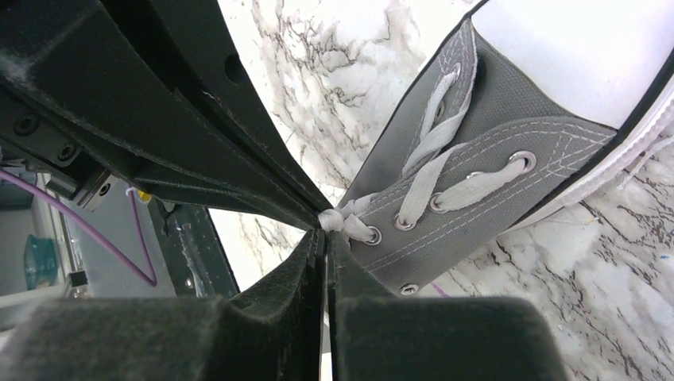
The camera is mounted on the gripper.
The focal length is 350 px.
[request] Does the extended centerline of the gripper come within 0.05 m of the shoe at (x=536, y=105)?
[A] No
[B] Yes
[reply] A
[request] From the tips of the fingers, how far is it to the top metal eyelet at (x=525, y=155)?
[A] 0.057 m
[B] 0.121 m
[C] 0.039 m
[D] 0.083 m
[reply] D
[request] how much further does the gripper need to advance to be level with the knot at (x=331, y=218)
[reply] 0.006 m.
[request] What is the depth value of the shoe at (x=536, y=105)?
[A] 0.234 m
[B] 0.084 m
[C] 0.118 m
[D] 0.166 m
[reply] C
